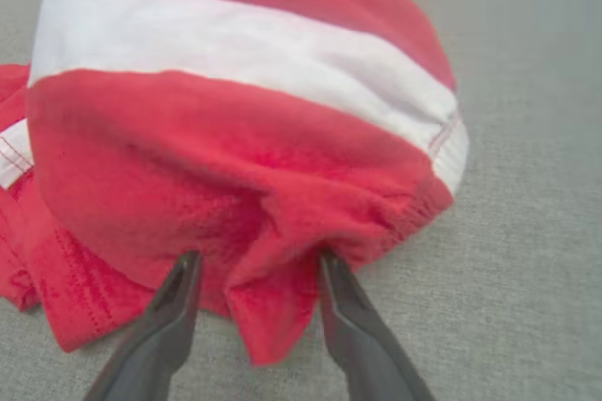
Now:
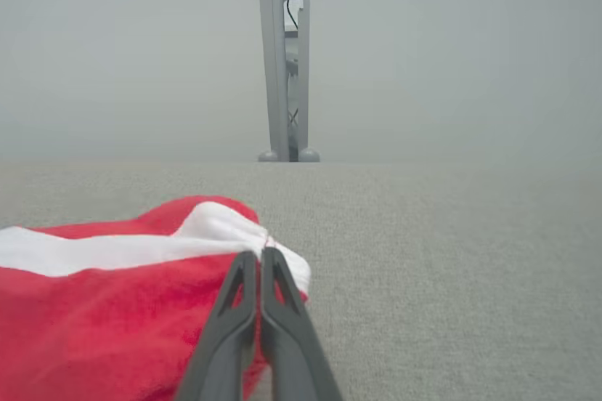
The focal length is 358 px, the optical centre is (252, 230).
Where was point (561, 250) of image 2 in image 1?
out of view
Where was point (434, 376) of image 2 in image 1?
out of view
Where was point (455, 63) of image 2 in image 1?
out of view
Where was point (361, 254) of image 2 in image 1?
[527, 37]
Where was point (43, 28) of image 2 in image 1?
out of view
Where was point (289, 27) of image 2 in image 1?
out of view
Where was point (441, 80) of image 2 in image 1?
out of view
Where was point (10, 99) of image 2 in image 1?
out of view
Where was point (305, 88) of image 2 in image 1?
out of view
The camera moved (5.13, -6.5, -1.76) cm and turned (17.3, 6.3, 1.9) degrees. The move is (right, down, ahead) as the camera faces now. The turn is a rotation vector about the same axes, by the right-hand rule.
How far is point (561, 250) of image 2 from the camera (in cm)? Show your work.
Same point in image 1: out of view, so can't triangulate
Estimated depth ≈ 24.7 cm
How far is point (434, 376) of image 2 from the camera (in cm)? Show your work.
Same point in image 1: out of view, so can't triangulate
Estimated depth ≈ 17.9 cm
